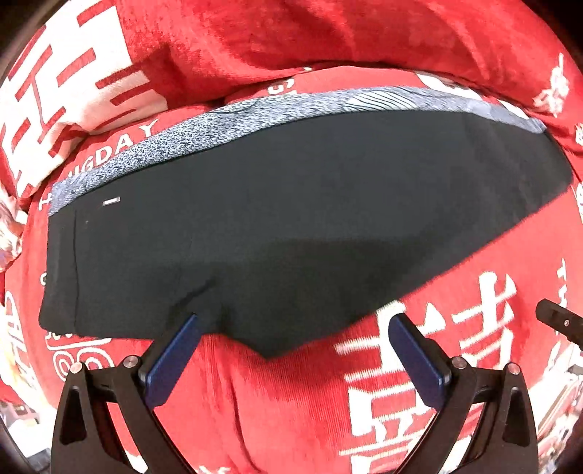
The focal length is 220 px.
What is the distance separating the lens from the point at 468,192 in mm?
158

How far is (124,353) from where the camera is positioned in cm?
16.2

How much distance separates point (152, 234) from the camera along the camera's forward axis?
16.8 centimetres

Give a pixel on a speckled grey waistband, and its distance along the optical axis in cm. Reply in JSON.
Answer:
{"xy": [164, 153], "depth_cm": 17.3}

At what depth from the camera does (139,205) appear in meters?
0.172

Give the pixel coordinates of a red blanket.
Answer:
[492, 255]

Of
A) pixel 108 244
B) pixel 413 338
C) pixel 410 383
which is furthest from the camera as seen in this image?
pixel 108 244

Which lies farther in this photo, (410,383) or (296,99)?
(296,99)

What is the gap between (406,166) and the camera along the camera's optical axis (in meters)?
0.166

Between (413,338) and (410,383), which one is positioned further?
(410,383)

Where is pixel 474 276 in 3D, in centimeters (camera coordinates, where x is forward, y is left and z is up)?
(15.1, -16.3, -2.6)

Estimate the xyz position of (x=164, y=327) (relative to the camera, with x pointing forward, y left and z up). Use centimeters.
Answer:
(15.3, 10.4, -6.5)

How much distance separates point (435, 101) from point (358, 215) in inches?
6.61

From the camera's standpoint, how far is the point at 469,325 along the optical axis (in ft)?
0.475

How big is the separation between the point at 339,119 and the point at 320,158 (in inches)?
1.80

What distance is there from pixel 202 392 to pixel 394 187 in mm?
248

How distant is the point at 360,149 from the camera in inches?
6.80

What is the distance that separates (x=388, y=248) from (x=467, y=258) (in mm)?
83

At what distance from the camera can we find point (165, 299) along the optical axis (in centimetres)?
15.7
